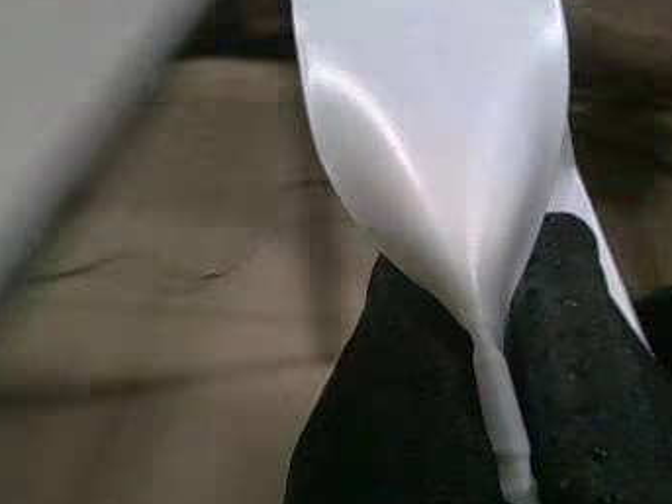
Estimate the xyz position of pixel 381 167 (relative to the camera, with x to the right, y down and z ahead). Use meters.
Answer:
(0.004, -0.008, 0.074)

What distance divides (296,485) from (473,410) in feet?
0.049

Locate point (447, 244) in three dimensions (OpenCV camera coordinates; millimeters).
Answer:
(10, -1, 70)

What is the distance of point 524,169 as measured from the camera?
73 millimetres

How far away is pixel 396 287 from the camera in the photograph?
7.7 centimetres

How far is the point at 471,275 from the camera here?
69mm

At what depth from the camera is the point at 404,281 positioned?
0.077m

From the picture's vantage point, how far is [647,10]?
0.891 metres

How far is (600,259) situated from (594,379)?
16 millimetres

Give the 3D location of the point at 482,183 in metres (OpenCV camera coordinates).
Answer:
(0.013, -0.006, 0.071)

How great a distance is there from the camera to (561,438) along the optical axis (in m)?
0.060

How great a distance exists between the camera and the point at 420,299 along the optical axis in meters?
0.074

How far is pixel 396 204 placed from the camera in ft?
0.238

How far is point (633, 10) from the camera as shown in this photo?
2.926ft

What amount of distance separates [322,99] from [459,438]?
0.114 feet
